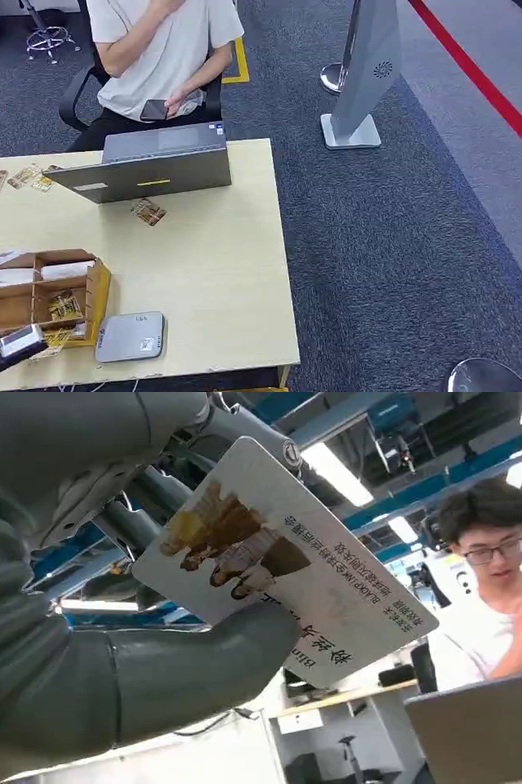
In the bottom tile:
Question: Pixel (432,727) closer than 0.6 m to the lens?
A. Yes B. No
Answer: A.

Question: Pixel (485,716) closer than 0.4 m to the lens?
A. No B. Yes
Answer: B.

Question: Pixel (508,685) closer than 0.6 m to the lens?
A. No B. Yes
Answer: B.

